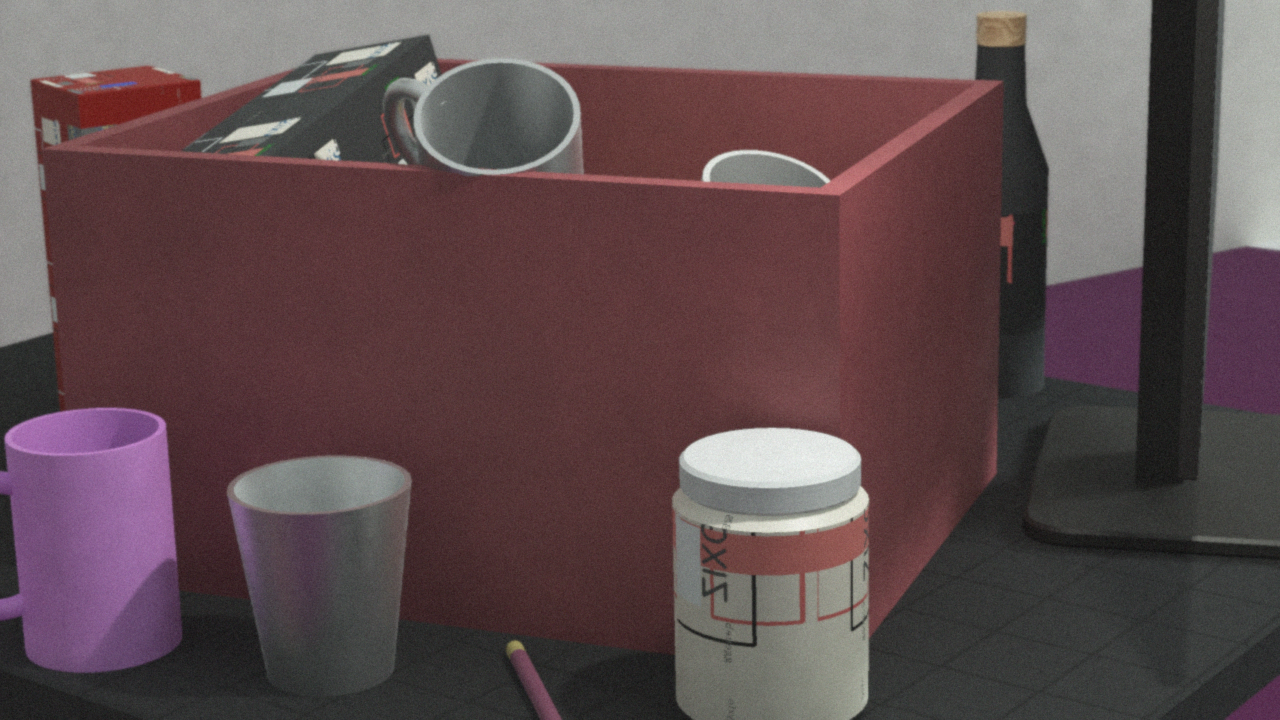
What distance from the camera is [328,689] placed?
1.091 meters

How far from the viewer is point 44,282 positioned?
4201 millimetres

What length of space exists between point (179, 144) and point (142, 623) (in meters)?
0.275

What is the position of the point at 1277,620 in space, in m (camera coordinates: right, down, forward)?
(0.299, 0.122, 1.153)

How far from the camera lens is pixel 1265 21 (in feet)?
18.508

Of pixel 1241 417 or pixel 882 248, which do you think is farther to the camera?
pixel 1241 417

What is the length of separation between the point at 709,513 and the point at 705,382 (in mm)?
88

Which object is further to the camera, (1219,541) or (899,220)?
(1219,541)

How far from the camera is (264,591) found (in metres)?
1.081

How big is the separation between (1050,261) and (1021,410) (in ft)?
13.223

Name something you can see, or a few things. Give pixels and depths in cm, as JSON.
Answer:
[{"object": "jar", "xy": [771, 577], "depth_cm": 100.9}]

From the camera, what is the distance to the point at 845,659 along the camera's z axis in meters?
1.032

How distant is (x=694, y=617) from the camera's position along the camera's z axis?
3.385 feet

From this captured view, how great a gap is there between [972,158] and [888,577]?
231mm

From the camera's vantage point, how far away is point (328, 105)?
124.0 cm

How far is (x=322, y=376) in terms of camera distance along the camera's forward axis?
1.159 metres

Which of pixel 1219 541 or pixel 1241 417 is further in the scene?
pixel 1241 417

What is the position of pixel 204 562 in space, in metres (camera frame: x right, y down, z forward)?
(-0.215, 0.100, 1.212)
